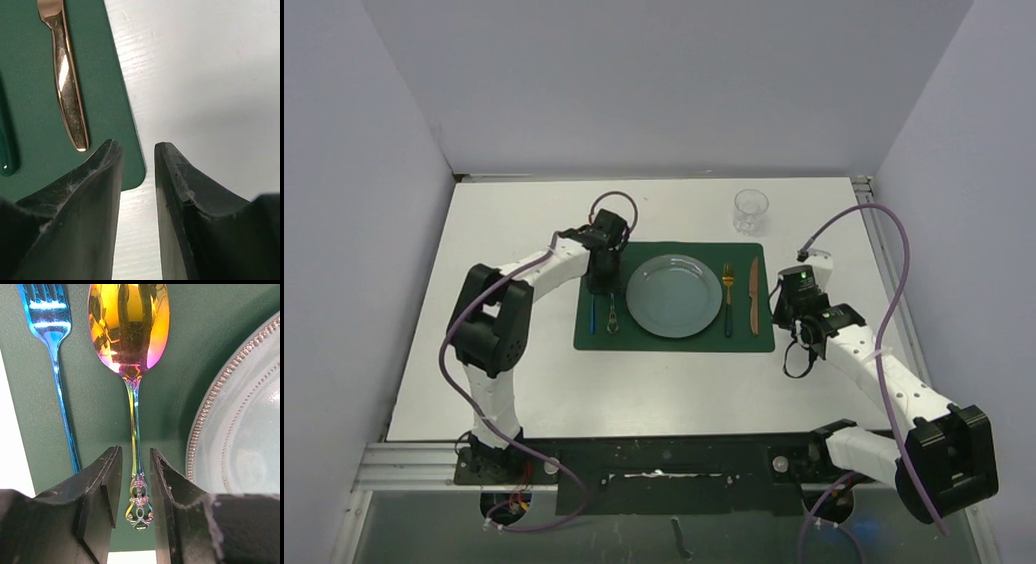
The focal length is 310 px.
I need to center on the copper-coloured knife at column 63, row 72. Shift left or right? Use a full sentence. Measured against the claw, the copper-coloured knife at column 63, row 72 lies left.
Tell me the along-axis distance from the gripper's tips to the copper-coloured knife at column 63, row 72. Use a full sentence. The approach-axis offset between the TCP and the copper-coloured knife at column 63, row 72 is 84 mm.
